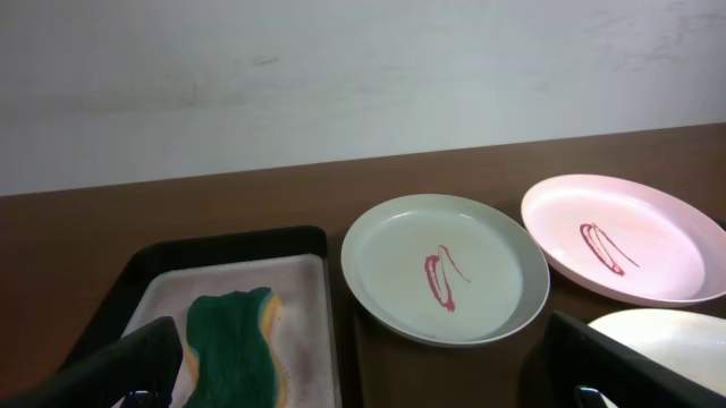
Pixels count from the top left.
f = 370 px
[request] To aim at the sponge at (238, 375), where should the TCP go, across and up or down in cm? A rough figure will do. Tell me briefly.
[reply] Shift it 8 cm to the left and 14 cm down.
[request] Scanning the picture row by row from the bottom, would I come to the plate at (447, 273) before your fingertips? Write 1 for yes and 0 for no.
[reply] 0.
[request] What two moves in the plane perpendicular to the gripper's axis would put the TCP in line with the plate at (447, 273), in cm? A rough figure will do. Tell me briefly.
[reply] Move 8 cm to the right and 14 cm down.
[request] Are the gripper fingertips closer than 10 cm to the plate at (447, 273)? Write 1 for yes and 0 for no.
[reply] 0
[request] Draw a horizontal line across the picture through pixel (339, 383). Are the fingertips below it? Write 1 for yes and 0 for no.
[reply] 0.
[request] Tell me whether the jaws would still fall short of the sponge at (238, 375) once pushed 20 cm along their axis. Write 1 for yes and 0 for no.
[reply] 0
